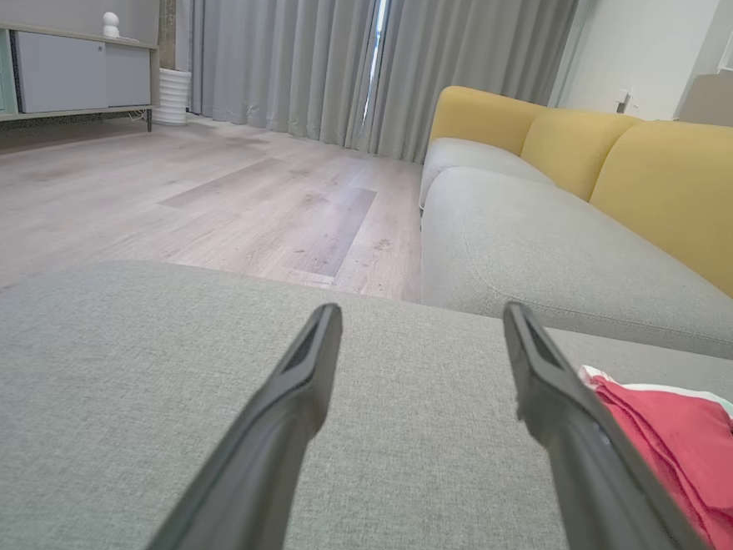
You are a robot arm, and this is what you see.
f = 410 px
Prompt: What is the direct line distance between the point at x=174, y=285 and the point at x=418, y=391, in centimetres? Round it.
Response: Best guess: 24 cm.

Prompt: For the log: distance between the point at x=700, y=32 and the point at x=424, y=2, in centimetres? Round it.
Response: It comes to 214 cm.

Prompt: Tell me the distance from the viewpoint to the point at x=418, y=391. Give it in centimetres. Round it.
Response: Somewhere near 27 cm.

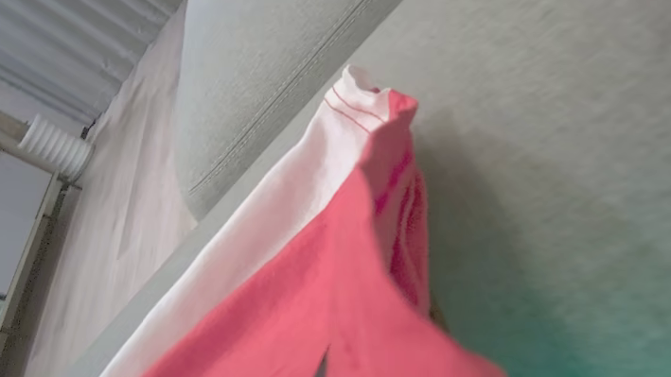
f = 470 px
Prompt: What is the direct line distance between the point at x=494, y=122 and the point at x=102, y=101, in centimetres? Round it.
Response: Best guess: 395 cm.

Prompt: For the log: distance between the point at x=475, y=40 and the point at x=566, y=35, in centimetres? Round it.
Response: It comes to 4 cm.

Prompt: Tell me the distance from the viewpoint to the point at x=475, y=40. Give it in centimetres. Round it.
Response: Somewhere near 18 cm.

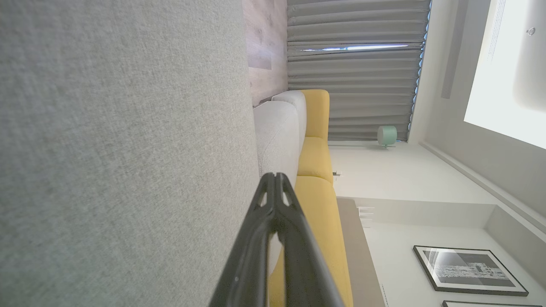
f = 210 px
Prompt: What is the direct line distance between the point at x=149, y=15 and the point at x=69, y=186, in centimetres? Round it.
Response: Best guess: 11 cm.

Prompt: For the log: distance between the point at x=392, y=184 and the point at x=110, y=61, in centimetres? Round it.
Response: It comes to 247 cm.

Prompt: Tell me the distance from the viewpoint to the point at x=149, y=15. Give it in centimetres. Round it.
Response: Somewhere near 13 cm.

